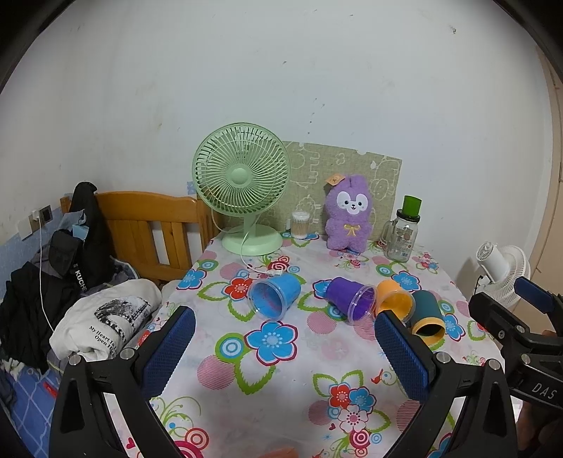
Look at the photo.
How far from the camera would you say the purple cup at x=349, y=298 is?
34.9 centimeters
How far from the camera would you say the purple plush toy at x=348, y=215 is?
57.8 centimeters
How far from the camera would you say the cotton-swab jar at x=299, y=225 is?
65.5 centimeters
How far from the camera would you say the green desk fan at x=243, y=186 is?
44.1 centimeters
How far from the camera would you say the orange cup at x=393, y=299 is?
37.9 centimeters
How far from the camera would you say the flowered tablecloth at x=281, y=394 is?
24.3 centimeters
